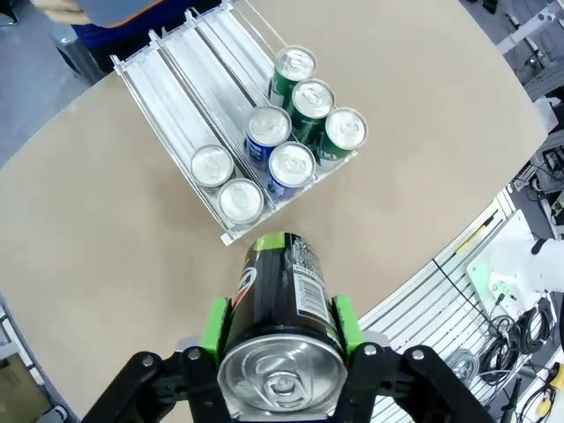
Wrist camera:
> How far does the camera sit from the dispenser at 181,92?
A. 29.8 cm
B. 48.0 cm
B. 48.0 cm
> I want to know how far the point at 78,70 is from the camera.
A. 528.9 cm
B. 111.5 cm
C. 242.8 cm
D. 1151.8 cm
B. 111.5 cm
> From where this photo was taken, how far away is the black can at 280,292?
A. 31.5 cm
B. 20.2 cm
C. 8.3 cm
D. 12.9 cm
D. 12.9 cm
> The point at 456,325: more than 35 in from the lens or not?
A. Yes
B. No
B. No
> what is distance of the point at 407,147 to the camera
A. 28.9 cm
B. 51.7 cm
B. 51.7 cm
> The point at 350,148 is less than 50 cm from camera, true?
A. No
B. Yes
B. Yes
